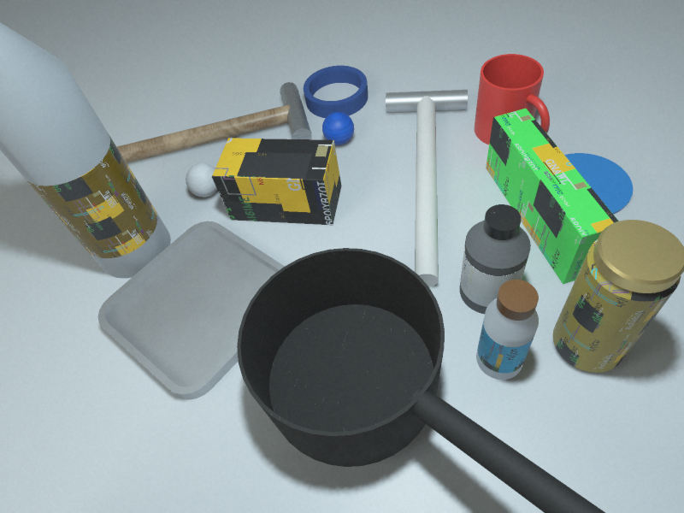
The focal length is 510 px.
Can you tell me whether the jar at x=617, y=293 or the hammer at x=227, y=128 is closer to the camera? jar
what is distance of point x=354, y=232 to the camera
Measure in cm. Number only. 59.9
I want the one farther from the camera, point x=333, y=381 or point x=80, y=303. point x=80, y=303
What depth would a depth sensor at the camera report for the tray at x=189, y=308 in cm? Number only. 56.0
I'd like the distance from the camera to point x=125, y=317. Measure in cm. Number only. 56.2
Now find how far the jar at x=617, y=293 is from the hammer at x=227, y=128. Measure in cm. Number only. 53.5
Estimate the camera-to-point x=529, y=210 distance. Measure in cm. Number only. 55.1
